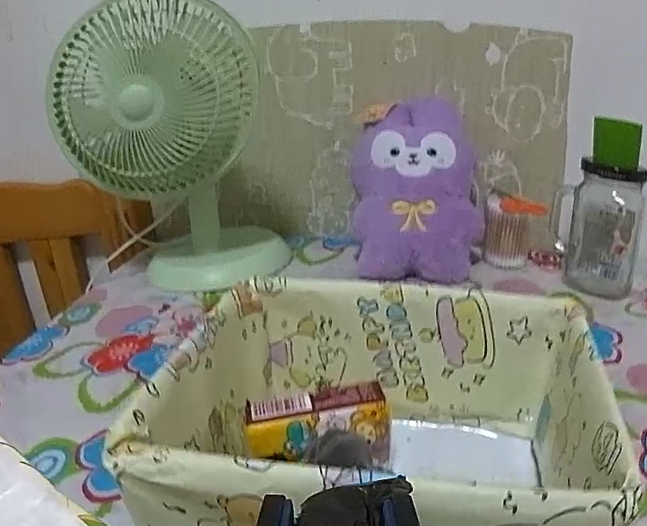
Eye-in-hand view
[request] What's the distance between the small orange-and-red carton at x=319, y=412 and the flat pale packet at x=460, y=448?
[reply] My estimate is 9.5 centimeters.
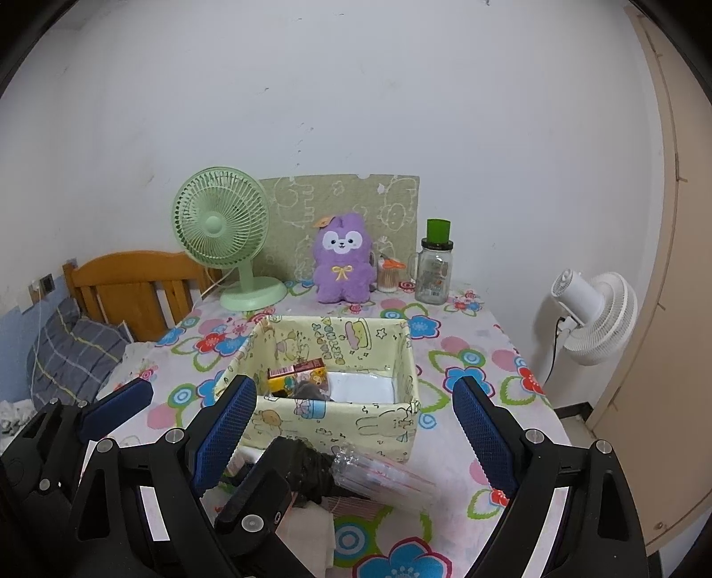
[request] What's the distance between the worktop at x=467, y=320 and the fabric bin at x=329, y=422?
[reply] My estimate is 41.0 centimeters.
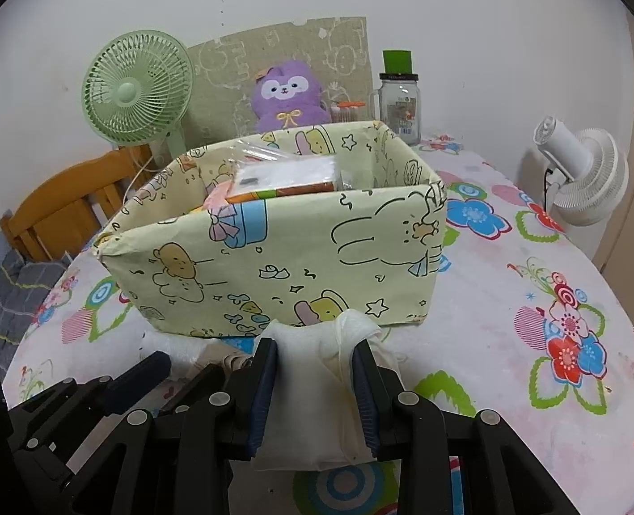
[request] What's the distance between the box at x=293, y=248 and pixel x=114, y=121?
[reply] My estimate is 45.4 centimeters.
